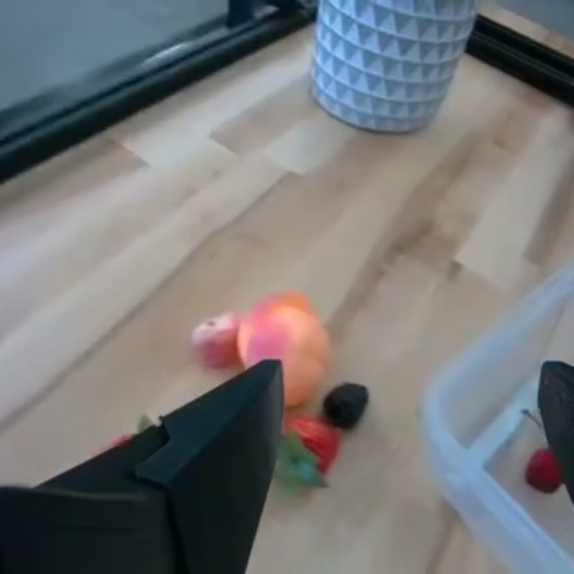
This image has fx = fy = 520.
[request] lateral offset of the pink-orange fruit at (283, 345) from the end effector's fingertips. Answer in a sentence.
[reply] It's 5.6 cm left.
[request] what depth is the pink-orange fruit at (283, 345) at
Tell me briefly.
[reply] 27.8 cm or so.
